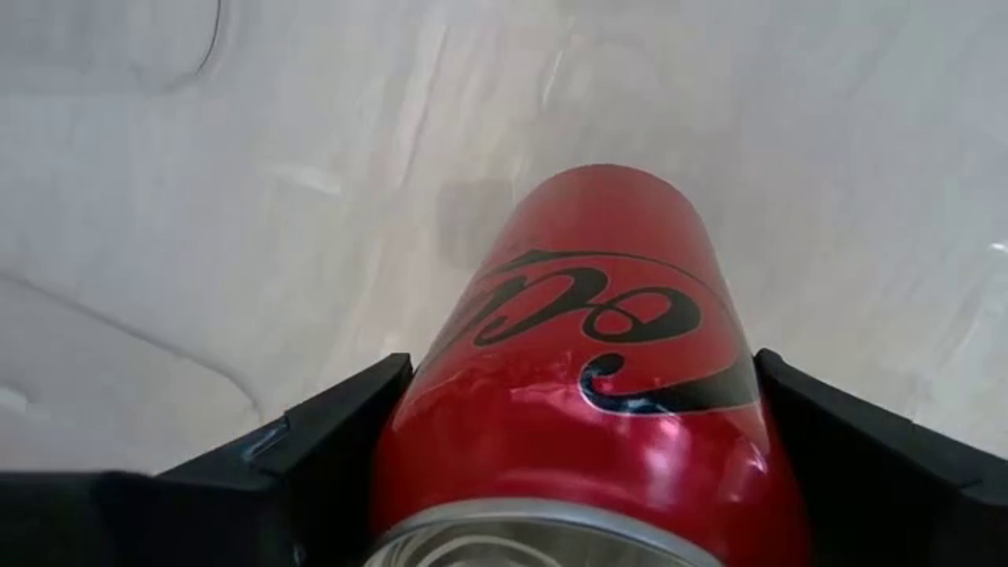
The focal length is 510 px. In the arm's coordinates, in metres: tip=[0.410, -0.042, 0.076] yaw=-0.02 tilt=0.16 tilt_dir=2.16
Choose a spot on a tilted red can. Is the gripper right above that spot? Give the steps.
Tilted red can: at (591, 378)
Going straight down, the gripper lands at: (555, 377)
Offset right in the image: about 0.005 m
Offset up in the image: about 0.017 m
Image right, in the arm's axes = (cos(yaw), sin(yaw)) = (cos(-0.02), sin(-0.02)) = (1.000, -0.020)
Image up, in the arm's axes = (-sin(yaw), cos(yaw)) = (0.020, 1.000)
Move = offset right * image right + offset up * image up = 0.005 * (1.000, -0.020) + 0.017 * (0.020, 1.000) = (0.005, 0.017) m
Target = tip + move = (0.410, -0.042) + (0.005, 0.017) = (0.415, -0.025) m
Length of the move = sqrt(0.005^2 + 0.017^2) = 0.018 m
Lined up (within 0.02 m)? 0.018 < 0.02, so yes
